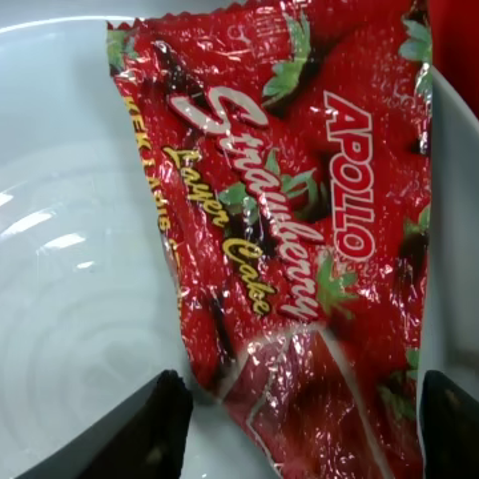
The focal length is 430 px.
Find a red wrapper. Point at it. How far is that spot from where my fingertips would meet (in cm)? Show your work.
Where the fingertips would meet: at (301, 393), depth ≈ 9.5 cm
Red wrapper: at (276, 88), depth ≈ 7.8 cm
Forward = object depth - fingertip depth = 7.8 - 9.5 = -1.7 cm
Right of the fingertips ≈ -0.4 cm
Down from the fingertips ≈ -6.1 cm
Straight-line distance = √(forward² + right² + down²) = √((-1.7)² + (-0.4)² + (-6.1)²) = 6.3 cm
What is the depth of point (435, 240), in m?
0.100
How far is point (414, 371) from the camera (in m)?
0.085
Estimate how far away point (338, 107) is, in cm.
7.8
